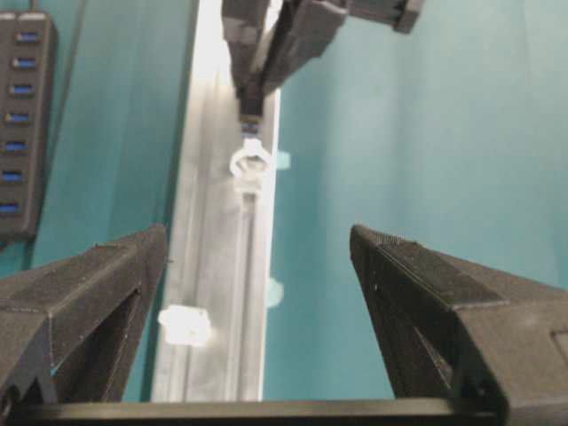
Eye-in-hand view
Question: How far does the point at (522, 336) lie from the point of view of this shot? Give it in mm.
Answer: Approximately 80 mm.

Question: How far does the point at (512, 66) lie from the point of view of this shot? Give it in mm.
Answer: Approximately 426 mm.

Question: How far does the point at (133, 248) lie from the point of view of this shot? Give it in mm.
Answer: Approximately 130 mm.

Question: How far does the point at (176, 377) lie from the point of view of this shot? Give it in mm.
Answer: Approximately 310 mm.

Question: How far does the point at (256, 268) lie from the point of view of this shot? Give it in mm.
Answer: Approximately 336 mm.

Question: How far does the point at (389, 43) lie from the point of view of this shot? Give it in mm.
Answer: Approximately 424 mm.

